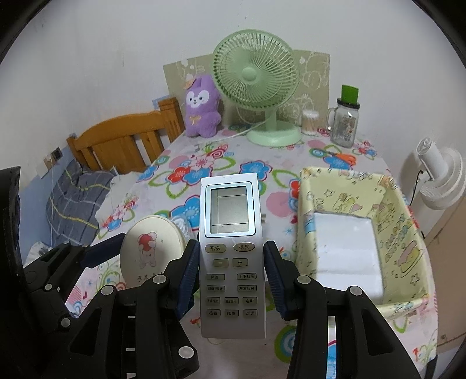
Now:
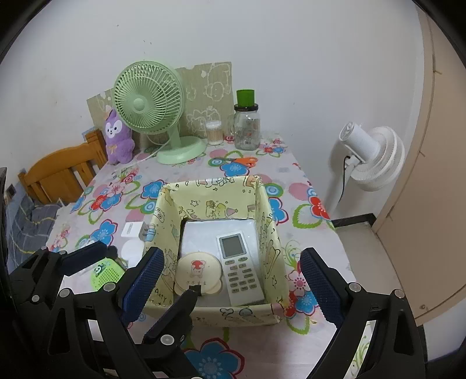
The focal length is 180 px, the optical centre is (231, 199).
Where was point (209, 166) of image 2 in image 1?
[312, 155]
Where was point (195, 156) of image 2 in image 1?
[294, 143]
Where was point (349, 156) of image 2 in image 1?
[422, 171]
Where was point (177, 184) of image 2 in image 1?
[319, 170]
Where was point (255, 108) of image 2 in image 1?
[357, 107]
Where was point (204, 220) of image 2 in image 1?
[325, 213]
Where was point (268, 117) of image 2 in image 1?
[358, 118]
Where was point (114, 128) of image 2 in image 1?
[199, 98]
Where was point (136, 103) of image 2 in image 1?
[245, 73]
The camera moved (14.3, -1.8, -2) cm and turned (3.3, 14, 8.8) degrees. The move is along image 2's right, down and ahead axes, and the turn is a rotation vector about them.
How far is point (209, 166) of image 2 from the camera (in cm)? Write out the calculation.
Match in image 1: (312, 155)
Lens distortion: too large to triangulate
Depth ≈ 49.0 cm
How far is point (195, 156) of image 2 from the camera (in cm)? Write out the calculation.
Match in image 1: (294, 143)
Lens distortion: too large to triangulate
Depth ≈ 53.5 cm
